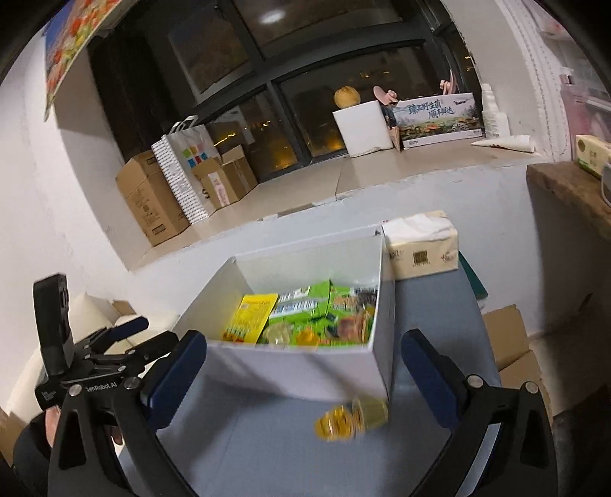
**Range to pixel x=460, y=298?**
290 mm.

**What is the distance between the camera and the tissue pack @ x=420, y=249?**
329 mm.

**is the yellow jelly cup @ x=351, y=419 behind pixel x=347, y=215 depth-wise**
No.

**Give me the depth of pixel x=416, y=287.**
347 mm.

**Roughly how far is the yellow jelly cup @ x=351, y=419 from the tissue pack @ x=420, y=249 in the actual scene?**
260 mm.

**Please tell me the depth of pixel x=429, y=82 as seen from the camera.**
629 mm.

